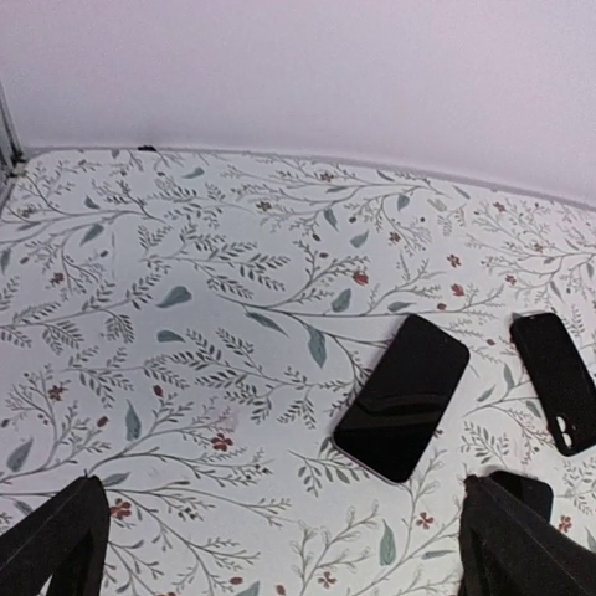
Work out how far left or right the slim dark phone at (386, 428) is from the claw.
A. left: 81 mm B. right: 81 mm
B. right: 81 mm
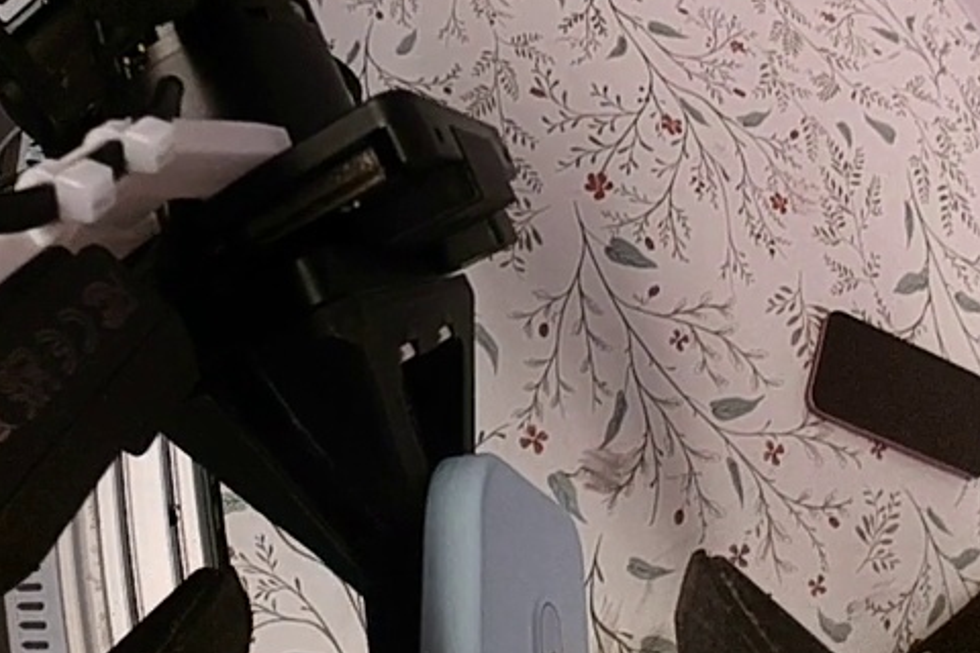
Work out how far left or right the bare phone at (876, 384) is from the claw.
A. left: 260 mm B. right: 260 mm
B. right: 260 mm
